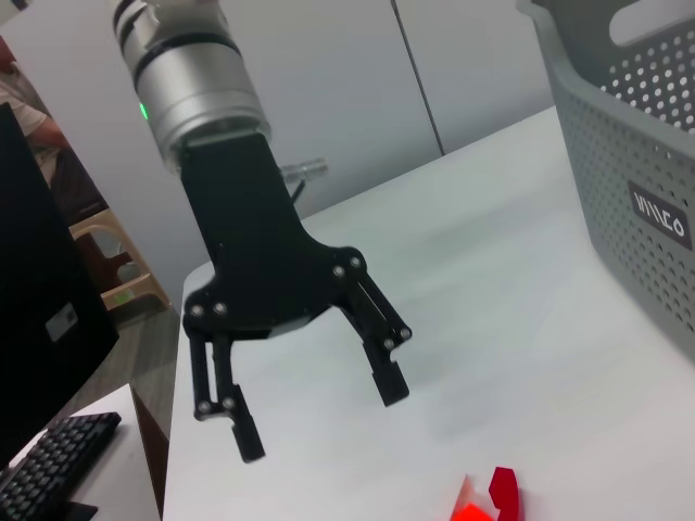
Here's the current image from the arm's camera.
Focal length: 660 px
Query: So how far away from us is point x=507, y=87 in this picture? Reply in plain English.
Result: Its depth is about 0.784 m.
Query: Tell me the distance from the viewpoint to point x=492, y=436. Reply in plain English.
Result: Approximately 0.394 m.
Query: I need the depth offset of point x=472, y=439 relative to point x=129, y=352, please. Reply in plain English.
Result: Estimated -1.846 m.
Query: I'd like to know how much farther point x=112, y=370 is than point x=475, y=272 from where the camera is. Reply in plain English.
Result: About 1.653 m further away.
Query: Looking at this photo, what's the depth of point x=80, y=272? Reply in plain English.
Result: About 0.878 m.
